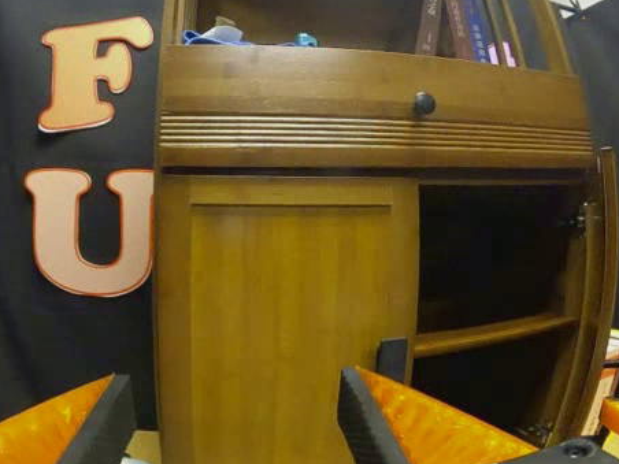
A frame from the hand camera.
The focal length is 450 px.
Pixel 6,240 and the shoe cabinet at 371,133 differ in depth, and the closer of them is the shoe cabinet at 371,133.
Comparing pixel 473,45 with pixel 299,415, the nearer to the camera is pixel 299,415.
Of pixel 230,91 and pixel 41,36, nearest the camera position is pixel 230,91.
In this photo, of pixel 267,175 and the shelf at 495,334, the one closer to the camera is pixel 267,175.
As the crow flies, pixel 473,45 to pixel 427,151 is 40.6 cm.
Pixel 427,151 sits 47.0 cm from the camera.
